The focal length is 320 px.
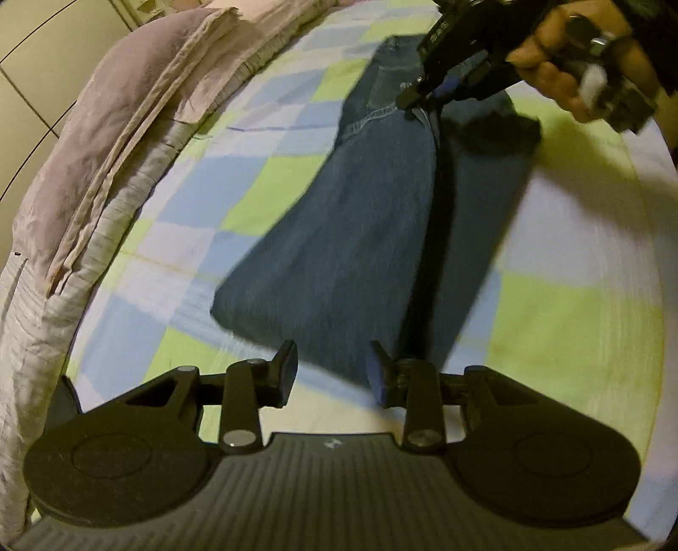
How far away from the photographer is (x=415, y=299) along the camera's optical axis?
0.243 meters

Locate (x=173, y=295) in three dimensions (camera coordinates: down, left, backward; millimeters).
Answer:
(13, 205, -361)

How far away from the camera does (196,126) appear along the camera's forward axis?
569 millimetres

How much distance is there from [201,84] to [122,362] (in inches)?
22.79

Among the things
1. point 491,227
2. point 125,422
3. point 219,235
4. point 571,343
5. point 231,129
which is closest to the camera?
point 125,422

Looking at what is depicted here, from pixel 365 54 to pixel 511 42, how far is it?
43.9 cm

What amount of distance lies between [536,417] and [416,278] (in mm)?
187

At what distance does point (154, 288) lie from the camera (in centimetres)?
38.2

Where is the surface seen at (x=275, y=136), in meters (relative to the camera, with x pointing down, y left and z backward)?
(-0.230, 0.096, -0.450)

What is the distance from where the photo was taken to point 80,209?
0.419 metres

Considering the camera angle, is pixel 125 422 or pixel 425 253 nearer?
pixel 125 422

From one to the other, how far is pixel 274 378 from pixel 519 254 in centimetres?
21.9

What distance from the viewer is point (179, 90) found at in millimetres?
523

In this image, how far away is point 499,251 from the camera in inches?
9.27

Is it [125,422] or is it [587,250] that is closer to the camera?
[125,422]

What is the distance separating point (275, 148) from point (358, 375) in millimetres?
350

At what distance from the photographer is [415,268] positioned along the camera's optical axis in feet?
0.806

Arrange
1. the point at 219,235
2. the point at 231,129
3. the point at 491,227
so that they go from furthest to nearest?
the point at 231,129 → the point at 219,235 → the point at 491,227

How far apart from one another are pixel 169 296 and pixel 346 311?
0.247 metres

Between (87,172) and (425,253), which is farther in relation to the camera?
(87,172)

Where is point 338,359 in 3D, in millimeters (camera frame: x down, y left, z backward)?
(57, -1, -240)

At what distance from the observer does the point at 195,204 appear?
438 millimetres

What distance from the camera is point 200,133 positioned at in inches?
22.34
